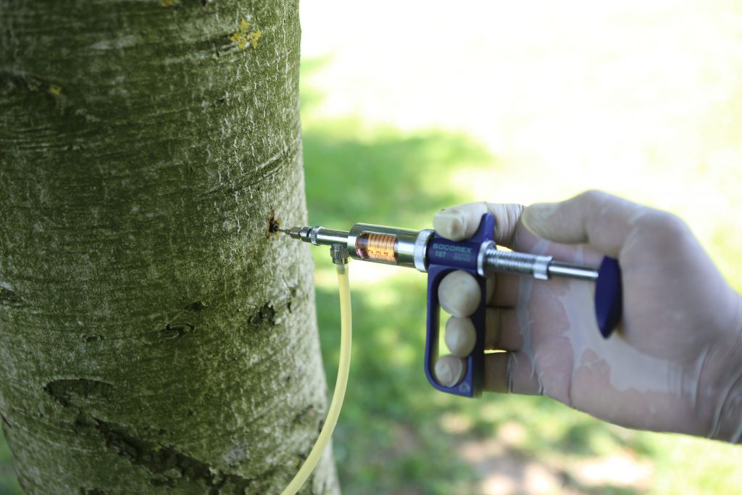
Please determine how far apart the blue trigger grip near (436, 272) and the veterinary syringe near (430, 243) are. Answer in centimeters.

approx. 1.6cm

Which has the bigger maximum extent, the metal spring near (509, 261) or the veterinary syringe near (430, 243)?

the veterinary syringe

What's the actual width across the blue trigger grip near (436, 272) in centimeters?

approx. 3.1cm

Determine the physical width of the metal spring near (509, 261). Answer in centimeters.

approx. 0.9cm

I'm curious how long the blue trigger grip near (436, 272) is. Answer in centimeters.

approx. 9.8cm

